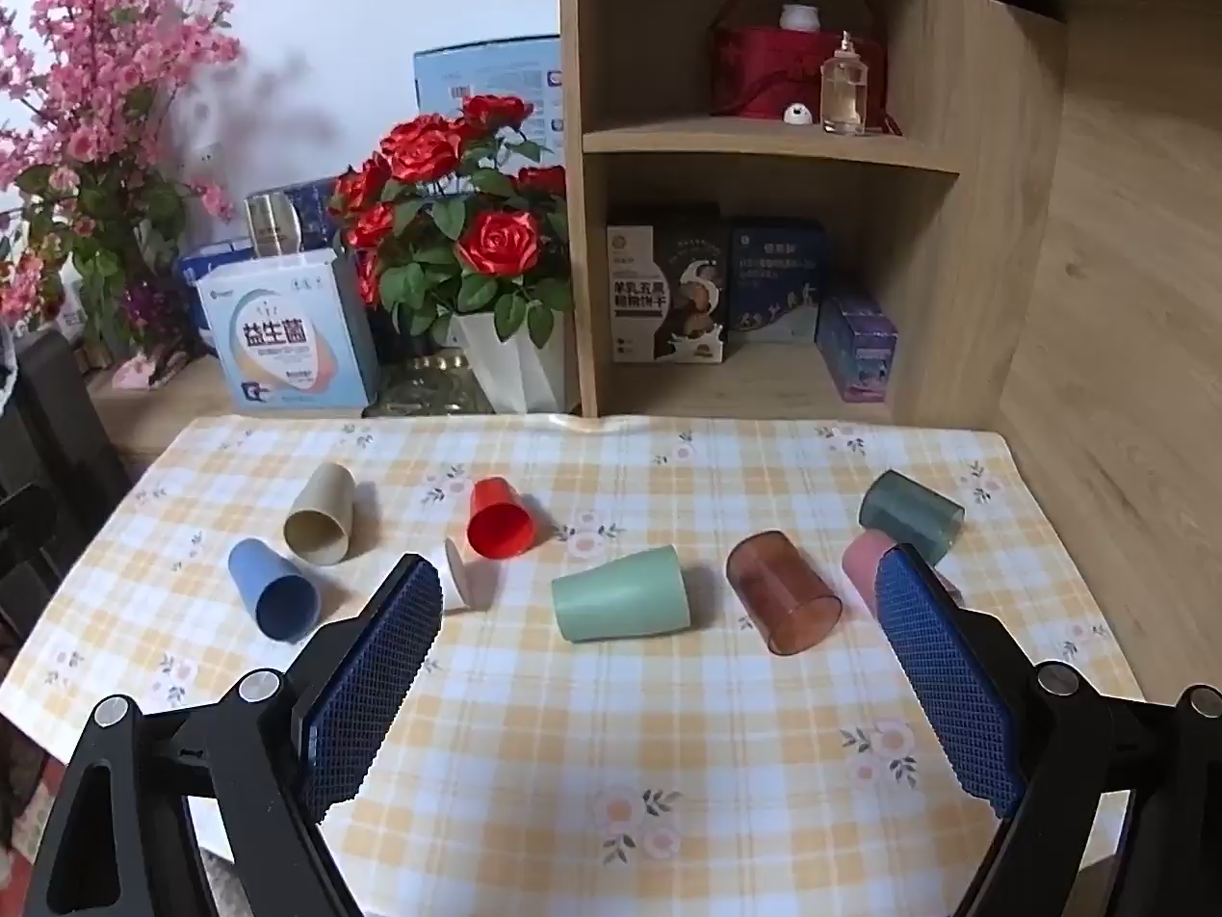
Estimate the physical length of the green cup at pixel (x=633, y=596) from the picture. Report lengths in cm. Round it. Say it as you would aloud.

Ten centimetres

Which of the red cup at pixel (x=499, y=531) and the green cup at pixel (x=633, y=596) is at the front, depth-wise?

The green cup

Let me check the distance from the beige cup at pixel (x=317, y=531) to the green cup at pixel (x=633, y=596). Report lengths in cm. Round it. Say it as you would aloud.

Thirty-five centimetres

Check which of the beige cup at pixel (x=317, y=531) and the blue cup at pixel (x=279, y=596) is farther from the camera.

The beige cup

